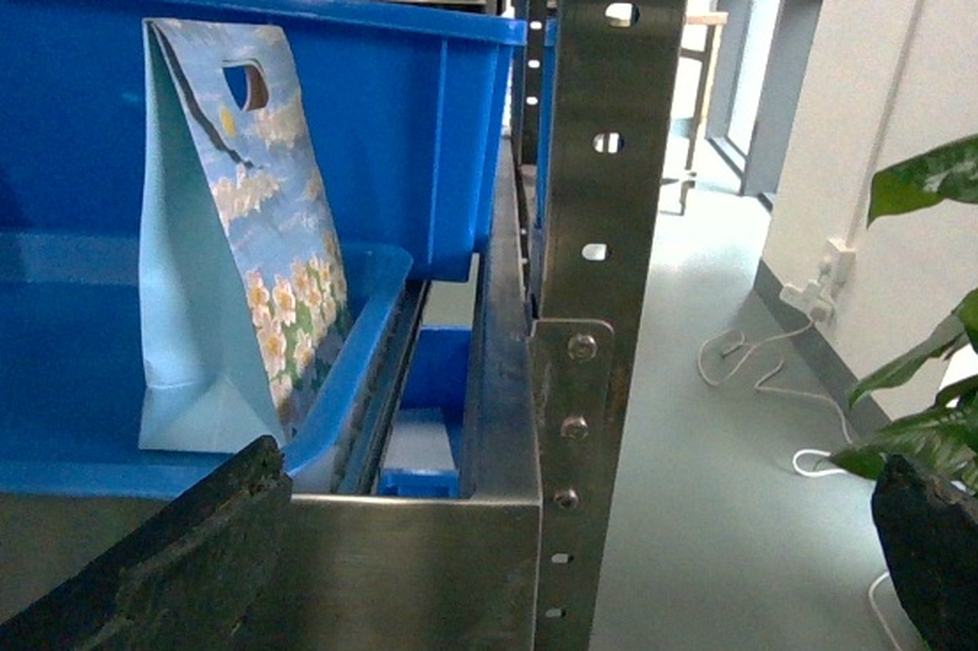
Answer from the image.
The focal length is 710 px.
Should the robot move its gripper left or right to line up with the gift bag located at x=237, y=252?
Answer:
left
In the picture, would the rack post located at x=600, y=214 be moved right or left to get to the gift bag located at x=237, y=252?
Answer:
left
